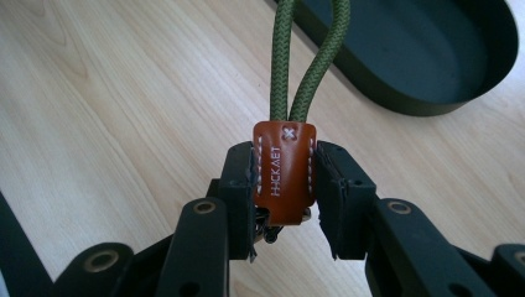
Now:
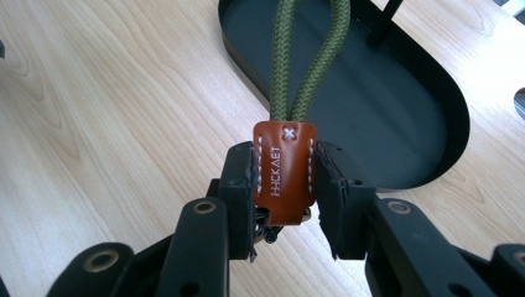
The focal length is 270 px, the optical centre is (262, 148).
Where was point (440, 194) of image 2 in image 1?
[480, 120]
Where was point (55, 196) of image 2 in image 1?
[60, 113]
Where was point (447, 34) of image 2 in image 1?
out of view
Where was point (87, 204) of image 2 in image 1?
[97, 123]
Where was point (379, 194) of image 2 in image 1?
[416, 118]
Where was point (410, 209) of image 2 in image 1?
on the gripper
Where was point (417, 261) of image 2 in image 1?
on the gripper
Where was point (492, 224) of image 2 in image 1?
out of view
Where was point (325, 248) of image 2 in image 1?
hidden
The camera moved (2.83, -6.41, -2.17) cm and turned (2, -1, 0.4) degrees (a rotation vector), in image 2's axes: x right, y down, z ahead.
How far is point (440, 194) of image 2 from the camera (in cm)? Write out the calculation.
Match in image 1: (480, 120)
Lens distortion: small
Without the rotation = (480, 120) rotated by (-2, 1, -0.4) degrees = (487, 128)
Shift in y = 128 - 194 = -66 px
Pixels from centre = 128 - 148 = -20 px
Depth = (focal length * move down - pixels from centre * move ahead) / shift = (270 * (-6.41) - (-20) * (-2.17)) / (-66) = (-1730.7 - 43.4) / (-66) = -1774.1 / (-66) = 26.9 cm
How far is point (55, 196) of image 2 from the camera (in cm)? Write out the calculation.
Match in image 1: (60, 113)
Lens distortion: small
Without the rotation = (60, 113) rotated by (-2, 1, -0.4) degrees = (68, 124)
Shift in y = 124 - 196 = -72 px
Pixels from centre = 124 - 148 = -24 px
Depth = (focal length * move down - pixels from centre * move ahead) / shift = (270 * (-6.41) - (-24) * (-2.17)) / (-72) = (-1730.7 - 52.08) / (-72) = -1782.78 / (-72) = 24.8 cm
